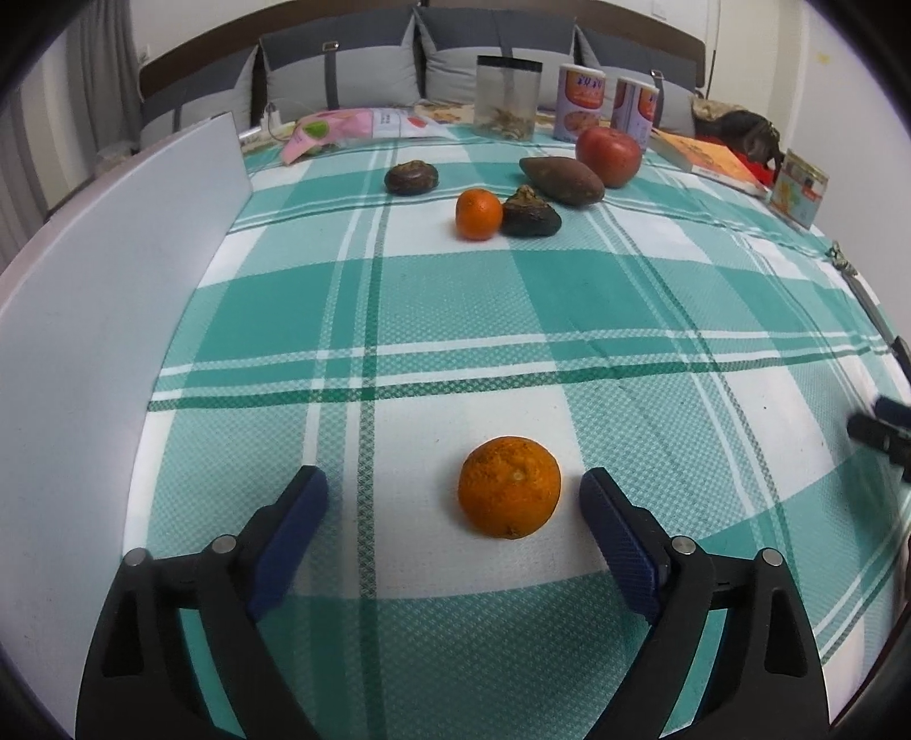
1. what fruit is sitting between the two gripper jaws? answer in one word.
mandarin
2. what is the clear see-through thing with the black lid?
it's a plastic or glass jar with some stuff at the bottom.
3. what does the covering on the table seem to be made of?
it looks like it's made of woven fabric.
